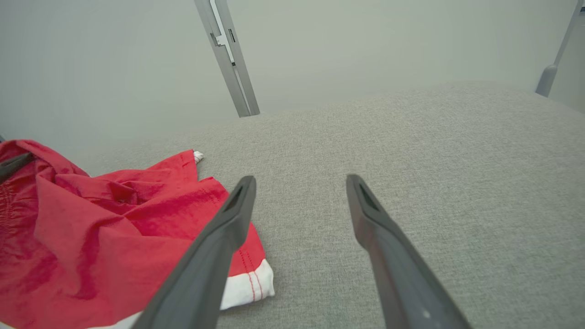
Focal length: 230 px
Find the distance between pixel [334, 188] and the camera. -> I'd say 0.234 metres.
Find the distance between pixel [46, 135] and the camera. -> I'd say 0.836 metres.
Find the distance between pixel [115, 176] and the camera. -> I'd say 0.277 metres.
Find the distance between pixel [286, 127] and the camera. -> I'd say 0.365 metres.
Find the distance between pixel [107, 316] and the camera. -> I'd say 0.168 metres.
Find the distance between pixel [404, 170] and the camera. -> I'd say 0.235 metres.
